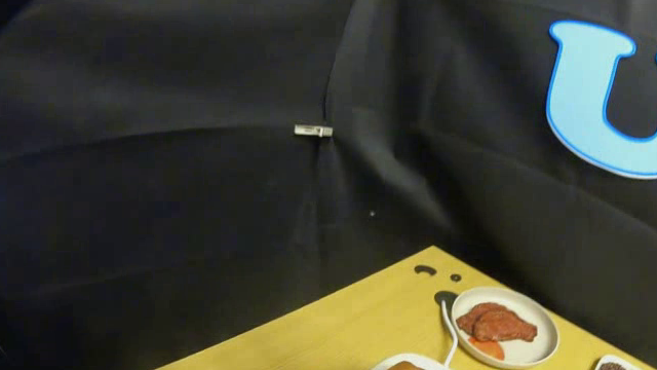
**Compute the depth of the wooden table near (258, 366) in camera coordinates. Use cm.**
37.0 cm

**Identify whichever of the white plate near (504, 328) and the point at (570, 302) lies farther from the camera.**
The point at (570, 302)

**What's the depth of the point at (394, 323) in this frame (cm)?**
46.5 cm

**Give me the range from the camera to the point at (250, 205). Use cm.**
83.0 cm

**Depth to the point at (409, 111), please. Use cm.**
78.3 cm

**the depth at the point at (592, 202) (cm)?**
46.5 cm

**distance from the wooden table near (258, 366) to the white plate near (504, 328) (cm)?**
37.6 cm

